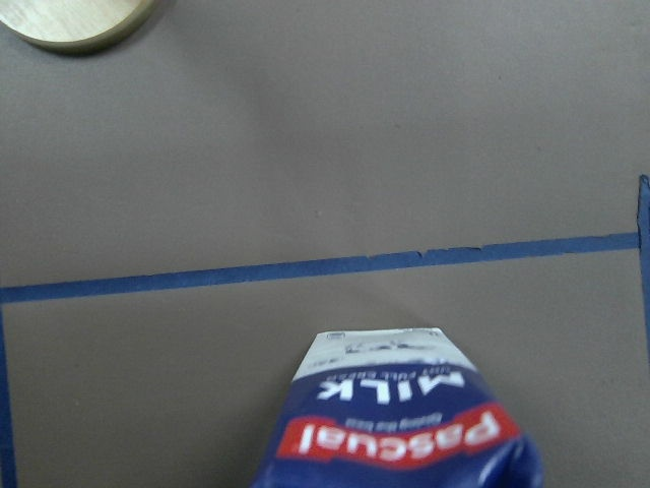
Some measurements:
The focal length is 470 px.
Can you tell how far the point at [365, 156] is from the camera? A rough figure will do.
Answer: 29 cm
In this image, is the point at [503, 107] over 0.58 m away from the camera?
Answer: no
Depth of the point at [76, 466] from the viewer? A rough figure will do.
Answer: 29 cm
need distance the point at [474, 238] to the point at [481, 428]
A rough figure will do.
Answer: 17 cm
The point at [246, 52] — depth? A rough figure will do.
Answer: 29 cm
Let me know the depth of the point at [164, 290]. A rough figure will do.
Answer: 29 cm
